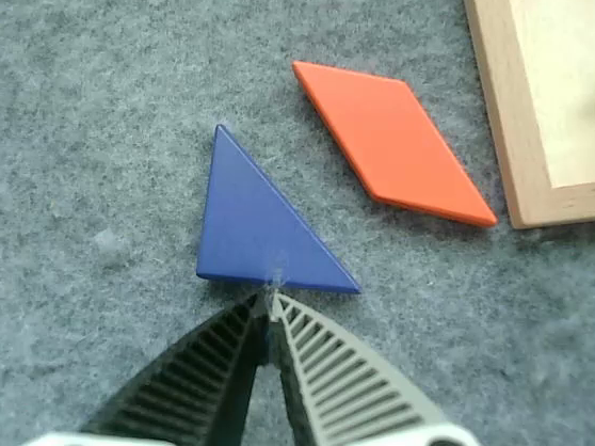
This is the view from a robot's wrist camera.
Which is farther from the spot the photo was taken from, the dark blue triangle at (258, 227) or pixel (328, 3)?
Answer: pixel (328, 3)
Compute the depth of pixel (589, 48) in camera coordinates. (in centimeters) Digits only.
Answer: 14.3
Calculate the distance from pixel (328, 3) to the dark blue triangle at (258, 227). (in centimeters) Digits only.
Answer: 7.7
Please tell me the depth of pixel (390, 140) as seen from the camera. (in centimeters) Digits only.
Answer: 13.5
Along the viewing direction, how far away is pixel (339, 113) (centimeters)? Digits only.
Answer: 13.8
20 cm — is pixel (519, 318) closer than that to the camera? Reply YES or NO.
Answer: YES
